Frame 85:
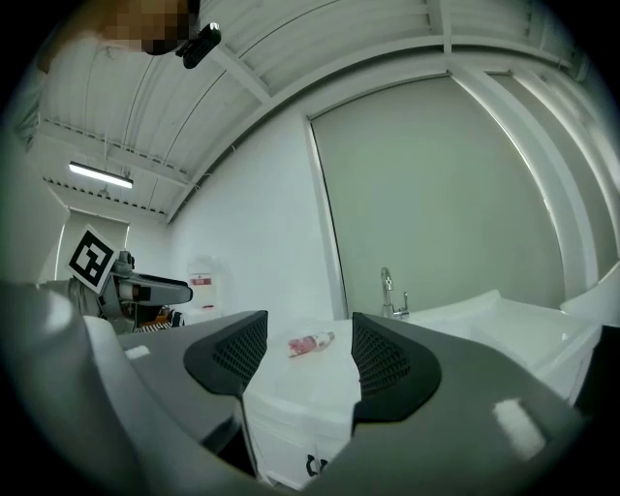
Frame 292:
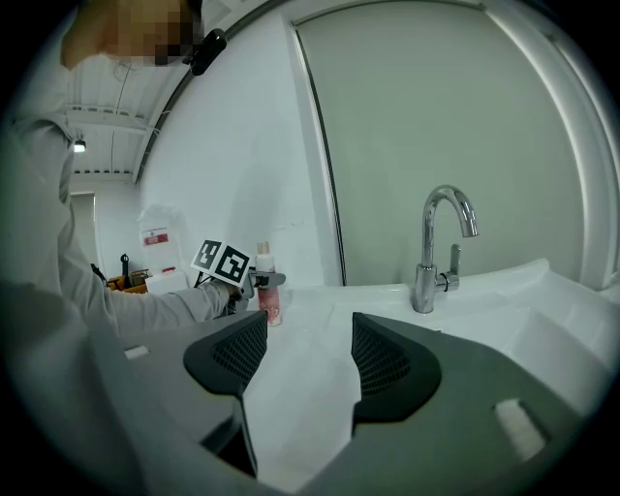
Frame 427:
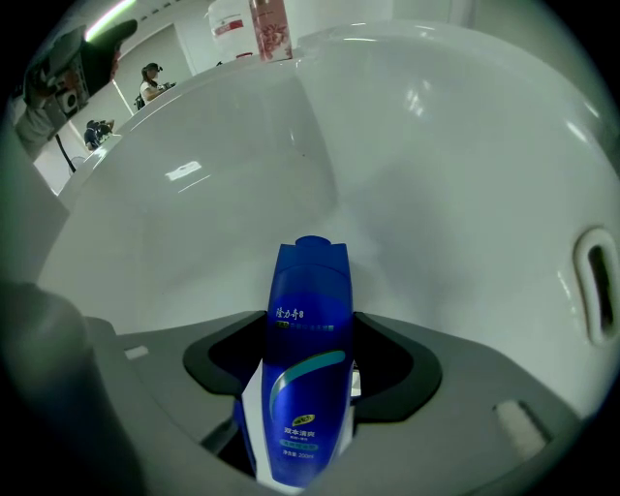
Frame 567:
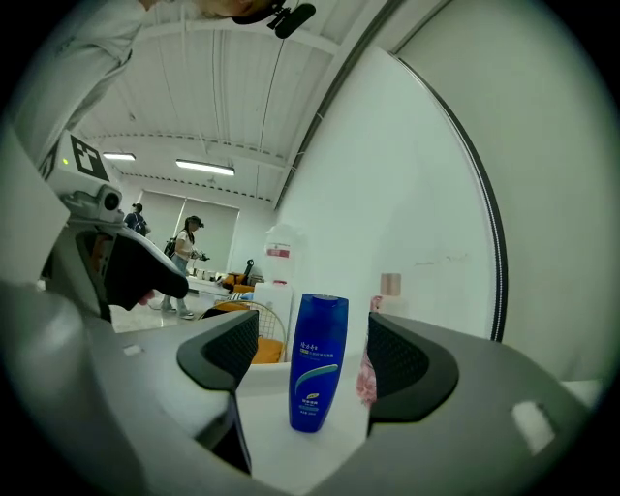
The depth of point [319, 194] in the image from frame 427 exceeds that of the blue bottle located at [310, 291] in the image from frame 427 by 2.6 in.
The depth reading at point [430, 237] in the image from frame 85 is 24.6 in.
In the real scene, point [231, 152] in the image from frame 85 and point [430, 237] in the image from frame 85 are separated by 87.2 in, point to point.
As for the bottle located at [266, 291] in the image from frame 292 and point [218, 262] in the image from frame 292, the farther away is the bottle located at [266, 291] in the image from frame 292.
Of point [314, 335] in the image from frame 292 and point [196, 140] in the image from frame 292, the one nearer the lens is point [314, 335] in the image from frame 292.
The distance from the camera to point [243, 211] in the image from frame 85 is 45.5 in.
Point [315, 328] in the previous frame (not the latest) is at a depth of 2.7 in.
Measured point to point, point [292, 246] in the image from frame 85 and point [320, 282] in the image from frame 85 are 10.4 in apart.
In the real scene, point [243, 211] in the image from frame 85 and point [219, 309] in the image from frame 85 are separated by 34.6 in, point to point.
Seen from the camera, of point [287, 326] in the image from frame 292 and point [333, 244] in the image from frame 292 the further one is point [333, 244] in the image from frame 292.
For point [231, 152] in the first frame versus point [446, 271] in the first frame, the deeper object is point [231, 152] in the first frame.
